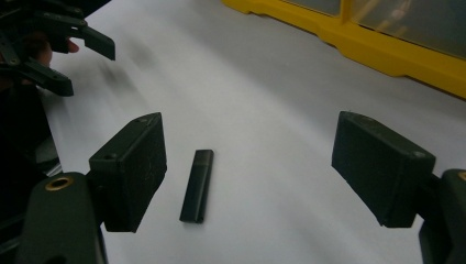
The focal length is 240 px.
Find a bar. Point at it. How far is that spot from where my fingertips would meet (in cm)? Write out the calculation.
Where the fingertips would meet: at (251, 145), depth ≈ 11.2 cm
Bar: at (198, 185), depth ≈ 18.9 cm
Ahead = object depth − fingertip depth = 18.9 − 11.2 = 7.7 cm
Right of the fingertips ≈ -3.6 cm
Down from the fingertips ≈ 3.6 cm
Straight-line distance = √(ahead² + right² + down²) = √(7.7² + (-3.6)² + 3.6²) = 9.2 cm
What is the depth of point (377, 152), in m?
0.079
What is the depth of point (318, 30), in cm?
23.6
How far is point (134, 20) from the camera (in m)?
0.392
